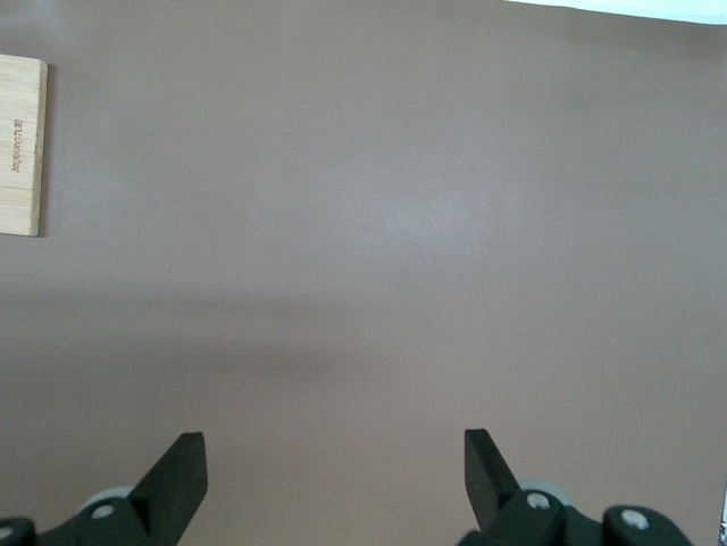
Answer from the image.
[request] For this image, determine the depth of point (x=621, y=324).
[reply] 0.654 metres.
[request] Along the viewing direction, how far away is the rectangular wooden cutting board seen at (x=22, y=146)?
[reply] 0.594 metres.
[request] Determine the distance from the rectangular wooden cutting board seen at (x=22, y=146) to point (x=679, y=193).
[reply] 0.937 metres.
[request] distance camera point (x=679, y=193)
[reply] 0.645 metres.
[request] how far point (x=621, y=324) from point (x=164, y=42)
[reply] 0.775 metres.
